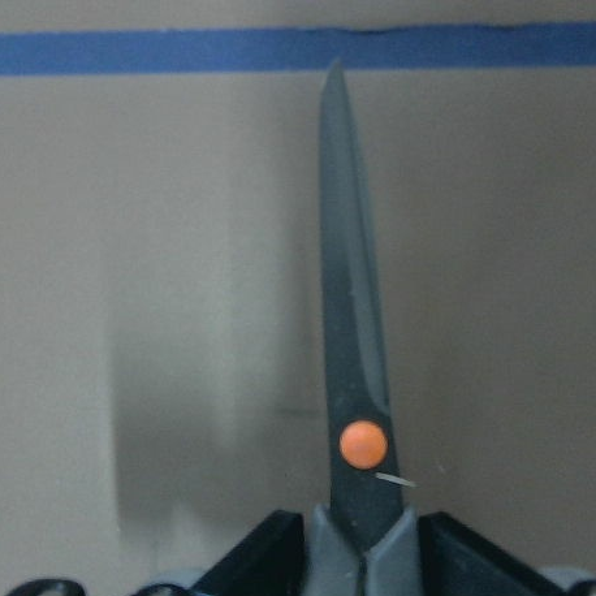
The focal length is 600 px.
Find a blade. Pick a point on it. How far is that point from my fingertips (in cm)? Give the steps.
Where the fingertips would meet: pixel (355, 530), depth ~ 16.0 cm
Blade: pixel (367, 506), depth ~ 13.0 cm
Ahead = object depth - fingertip depth = 13.0 - 16.0 = -3.0 cm
Right of the fingertips ~ 0.0 cm
Down from the fingertips ~ -1.6 cm
Distance = sqrt(ahead**2 + right**2 + down**2) = sqrt((-3.0)**2 + 0.0**2 + (-1.6)**2) = 3.4 cm
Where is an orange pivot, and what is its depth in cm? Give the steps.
Pixel: (362, 439)
Edge pixels: (363, 420), (363, 469)
Size in the image = 469 - 420 = 49 px
Real size ~ 1.0 cm
Distance = focal length * real size / size in the image = 600 * 1.0 / 49 = 12.2 cm
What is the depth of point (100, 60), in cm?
14.4
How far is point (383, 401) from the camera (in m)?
0.132
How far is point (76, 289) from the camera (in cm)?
14.9
